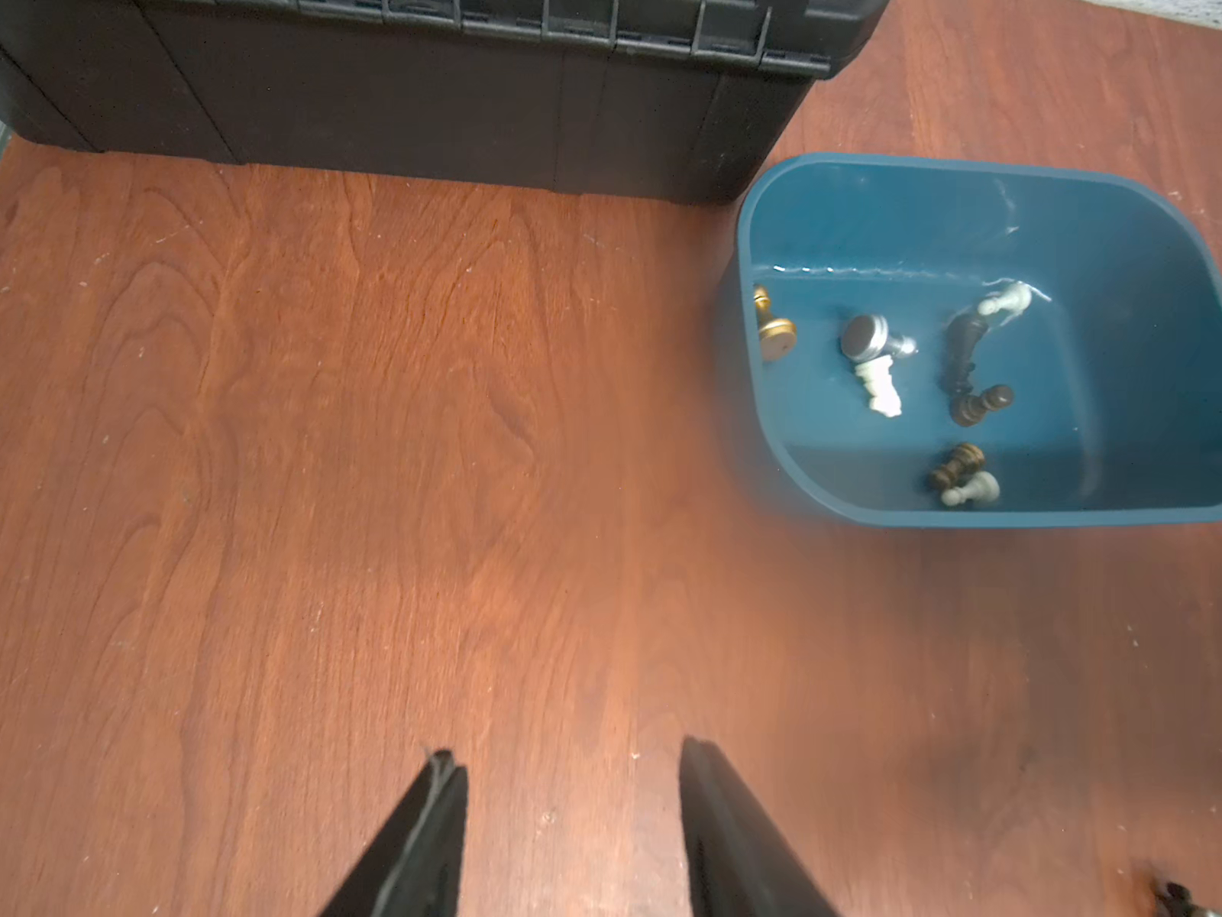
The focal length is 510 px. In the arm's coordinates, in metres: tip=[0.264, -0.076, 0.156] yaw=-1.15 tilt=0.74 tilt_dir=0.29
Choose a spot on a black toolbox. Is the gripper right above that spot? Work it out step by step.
Black toolbox: at (607, 97)
Where the gripper would land: (544, 671)
Gap right in the image ≈ 0.021 m
Gap up in the image ≈ 0.233 m
Image right, in the arm's axes = (cos(yaw), sin(yaw)) = (cos(-1.15), sin(-1.15)) = (0.408, -0.913)
Image up, in the arm's axes = (-sin(yaw), cos(yaw)) = (0.913, 0.408)
Move = gap right × image right + gap up × image up = 0.021 × (0.408, -0.913) + 0.233 × (0.913, 0.408) = (0.221, 0.076) m
Target = tip + move = (0.264, -0.076) + (0.221, 0.076) = (0.485, 0.000) m
Distance to move = √(0.221² + 0.076²) = 0.234 m
Lined up (within 0.02 m)? 0.234 ≥ 0.02, so no
